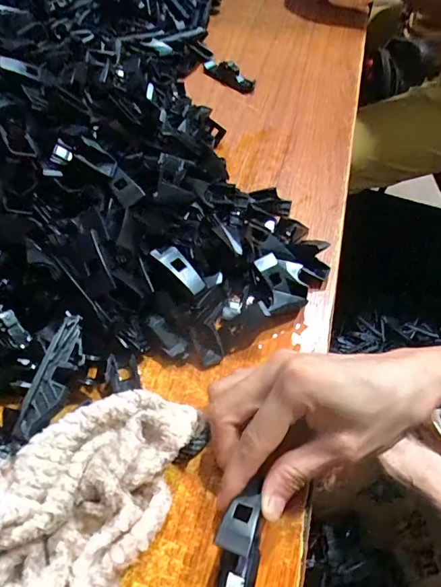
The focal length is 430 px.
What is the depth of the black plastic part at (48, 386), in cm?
24.7
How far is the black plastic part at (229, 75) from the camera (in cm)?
50.5
